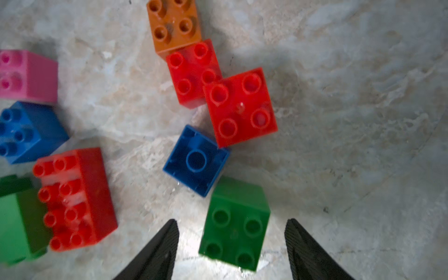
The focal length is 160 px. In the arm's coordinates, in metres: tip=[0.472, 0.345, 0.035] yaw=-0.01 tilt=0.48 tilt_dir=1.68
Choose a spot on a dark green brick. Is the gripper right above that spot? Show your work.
Dark green brick: pixel (236, 240)
Going straight down, the gripper lands at: (229, 228)
Gap right in the image ≈ 0.005 m
Gap up in the image ≈ 0.003 m
Image right, in the arm's axes = (cos(yaw), sin(yaw)) = (cos(-0.01), sin(-0.01)) = (1.000, -0.010)
Image up, in the arm's axes = (-sin(yaw), cos(yaw)) = (0.010, 1.000)
Move = gap right · image right + gap up · image up = 0.005 · (1.000, -0.010) + 0.003 · (0.010, 1.000) = (0.005, 0.003) m
Target = tip + move = (0.472, 0.345) + (0.005, 0.003) = (0.477, 0.348) m
Distance to move = √(0.005² + 0.003²) = 0.006 m
Lined up (within 0.02 m)? 0.006 < 0.02, so yes
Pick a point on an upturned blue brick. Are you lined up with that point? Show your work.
Upturned blue brick: pixel (196, 160)
Going straight down, the gripper lands at: (229, 228)
Gap right in the image ≈ -0.021 m
Gap up in the image ≈ 0.038 m
Image right, in the arm's axes = (cos(yaw), sin(yaw)) = (cos(-0.01), sin(-0.01)) = (1.000, -0.010)
Image up, in the arm's axes = (-sin(yaw), cos(yaw)) = (0.010, 1.000)
Move = gap right · image right + gap up · image up = -0.021 · (1.000, -0.010) + 0.038 · (0.010, 1.000) = (-0.021, 0.038) m
Target = tip + move = (0.472, 0.345) + (-0.021, 0.038) = (0.451, 0.383) m
Distance to move = √((-0.021)² + 0.038²) = 0.043 m
Lined up (within 0.02 m)? 0.043 ≥ 0.02, so no
